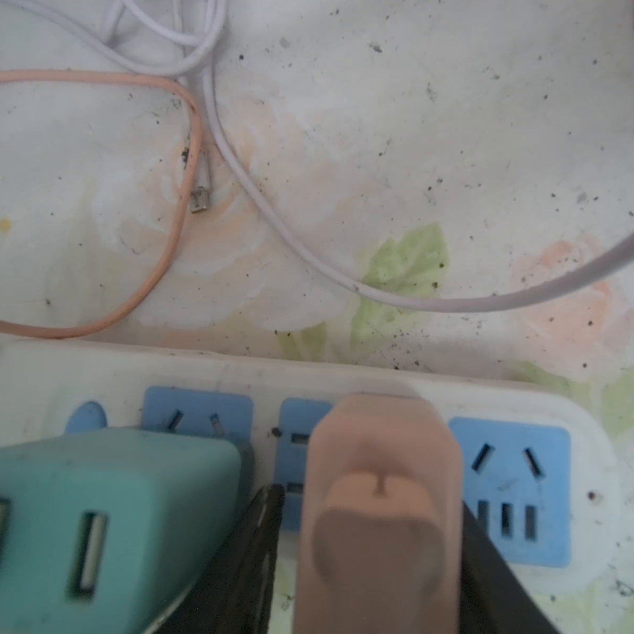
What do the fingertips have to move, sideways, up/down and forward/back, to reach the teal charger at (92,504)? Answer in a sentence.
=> Reaching the teal charger at (92,504) means the fingers travel 4.4 centimetres left, 3.2 centimetres up and 2.1 centimetres back.
